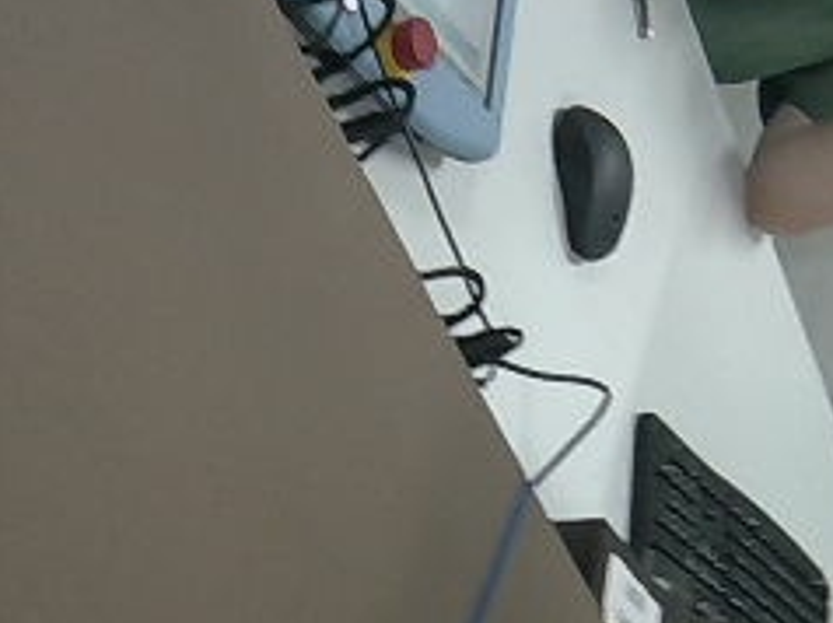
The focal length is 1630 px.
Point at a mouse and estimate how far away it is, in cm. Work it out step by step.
Pixel: (589, 148)
Edges: (593, 110), (593, 260)
Apparent size = 260 − 110 = 150 px
Physical size ≈ 9.5 cm
Depth = focal length × physical size ÷ apparent size = 1630 × 9.5 ÷ 150 = 103.2 cm
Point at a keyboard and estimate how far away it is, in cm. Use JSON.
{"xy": [705, 540], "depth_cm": 111.5}
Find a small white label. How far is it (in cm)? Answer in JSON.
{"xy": [628, 610], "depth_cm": 85.0}
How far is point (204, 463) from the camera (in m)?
0.57
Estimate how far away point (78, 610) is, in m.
0.51
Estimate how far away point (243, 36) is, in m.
0.62
